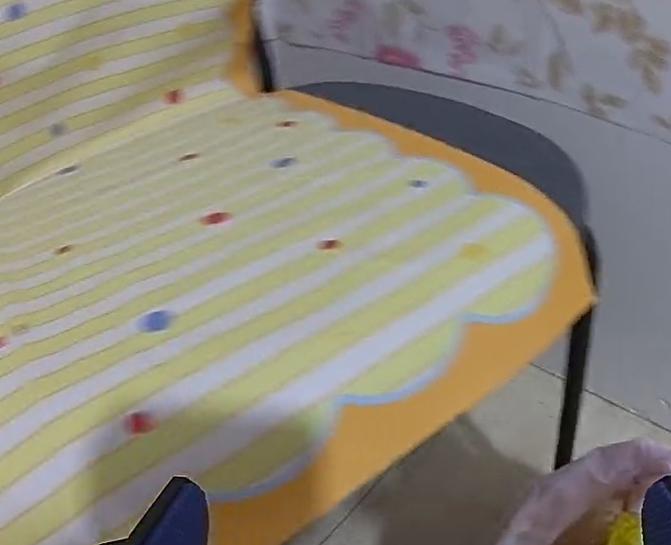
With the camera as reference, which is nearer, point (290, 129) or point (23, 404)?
point (23, 404)

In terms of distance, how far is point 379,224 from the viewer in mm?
324

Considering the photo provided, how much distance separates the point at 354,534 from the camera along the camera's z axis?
651 mm

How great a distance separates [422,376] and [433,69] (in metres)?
0.552

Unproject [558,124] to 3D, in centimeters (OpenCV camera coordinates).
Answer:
(25.3, -17.6, 62.7)

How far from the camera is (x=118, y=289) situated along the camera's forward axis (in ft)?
0.960

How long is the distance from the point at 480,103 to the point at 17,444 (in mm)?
634

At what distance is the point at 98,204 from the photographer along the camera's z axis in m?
0.384

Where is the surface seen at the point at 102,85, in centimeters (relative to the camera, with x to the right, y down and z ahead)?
(-21.4, -17.0, 48.2)

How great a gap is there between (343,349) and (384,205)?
4.57 inches

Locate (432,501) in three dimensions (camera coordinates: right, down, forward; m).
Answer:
(0.116, 0.283, 0.679)

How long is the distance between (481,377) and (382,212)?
115mm

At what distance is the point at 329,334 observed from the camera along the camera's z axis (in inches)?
10.14

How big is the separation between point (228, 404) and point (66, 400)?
7.3 centimetres

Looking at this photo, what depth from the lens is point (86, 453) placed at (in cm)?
21.1

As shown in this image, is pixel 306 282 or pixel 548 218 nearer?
pixel 306 282

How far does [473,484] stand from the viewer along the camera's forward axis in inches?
27.25

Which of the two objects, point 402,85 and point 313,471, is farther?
point 402,85

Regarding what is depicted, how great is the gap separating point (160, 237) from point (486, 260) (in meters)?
0.187

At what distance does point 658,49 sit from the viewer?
50.0 cm

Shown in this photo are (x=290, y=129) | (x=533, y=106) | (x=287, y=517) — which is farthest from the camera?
(x=533, y=106)

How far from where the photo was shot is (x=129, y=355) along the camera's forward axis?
0.250 metres

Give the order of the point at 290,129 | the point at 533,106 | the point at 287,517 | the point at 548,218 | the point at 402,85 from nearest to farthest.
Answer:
the point at 287,517 → the point at 548,218 → the point at 290,129 → the point at 533,106 → the point at 402,85
